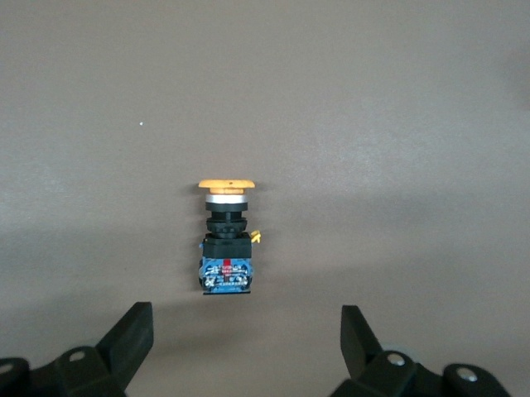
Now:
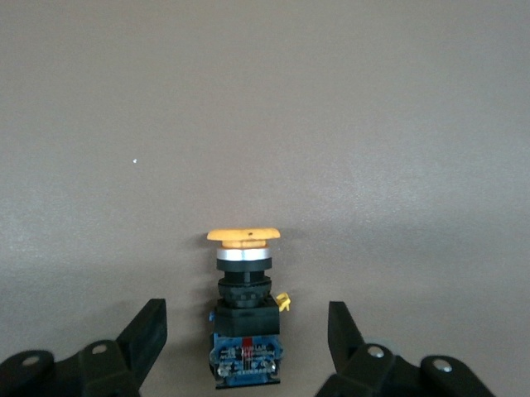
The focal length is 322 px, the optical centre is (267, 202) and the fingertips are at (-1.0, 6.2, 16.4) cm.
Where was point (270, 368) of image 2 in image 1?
[243, 282]
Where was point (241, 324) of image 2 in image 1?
[222, 250]
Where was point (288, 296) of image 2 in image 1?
[260, 232]
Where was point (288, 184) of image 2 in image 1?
[265, 146]
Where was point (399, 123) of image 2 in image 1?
[360, 99]
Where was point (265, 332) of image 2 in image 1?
[240, 257]
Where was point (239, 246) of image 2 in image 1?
[223, 192]
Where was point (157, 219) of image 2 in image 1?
[159, 171]
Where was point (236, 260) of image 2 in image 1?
[220, 202]
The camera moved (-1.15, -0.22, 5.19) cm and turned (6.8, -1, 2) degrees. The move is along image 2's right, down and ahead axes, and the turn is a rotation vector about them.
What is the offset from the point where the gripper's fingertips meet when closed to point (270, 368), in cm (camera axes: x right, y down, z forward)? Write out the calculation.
Same point in image 1: (243, 282)
Lens distortion: small
With the camera's turn undone = (243, 282) rotated by (-6.8, 1, -2) degrees = (251, 325)
Parallax in y = 325 - 368 = -43 px
Pixels from centre = 325 - 202 = 123 px
Depth = (focal length * move down - pixels from centre * move ahead) / parallax = (322 * (-0.22) - 123 * 5.19) / (-43) = (-70.84 - 638.37) / (-43) = -709.21 / (-43) = 16.5 cm
Right of the camera = (x - centre x) * depth / focal length = (270 - 267) * 16.5 / 322 = 0.2 cm
Down from the camera = (y - centre y) * depth / focal length = (368 - 202) * 16.5 / 322 = 8.5 cm
From the fingertips = (right, down, depth) - fingertips = (0.2, 8.5, 16.5) - (-1.0, 6.2, 16.4) = (1.2, 2.3, 0.1) cm
Between the fingers? no
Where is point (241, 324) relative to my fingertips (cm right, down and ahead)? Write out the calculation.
Same point in image 1: (222, 250)
Lens distortion: small
With the camera's turn undone = (222, 250) rotated by (-6.8, 1, -2) degrees = (229, 291)
Parallax in y = 291 - 324 = -33 px
Pixels from centre = 291 - 202 = 89 px
Depth = (focal length * move down - pixels from centre * move ahead) / parallax = (322 * (-0.22) - 89 * 5.19) / (-33) = (-70.84 - 461.91) / (-33) = -532.75 / (-33) = 16.1 cm
Right of the camera = (x - centre x) * depth / focal length = (241 - 267) * 16.1 / 322 = -1.3 cm
Down from the camera = (y - centre y) * depth / focal length = (324 - 202) * 16.1 / 322 = 6.1 cm
From the fingertips = (right, down, depth) - fingertips = (-1.3, 6.1, 16.1) - (-1.0, 6.2, 16.4) = (-0.3, -0.1, -0.3) cm
Between the fingers? yes
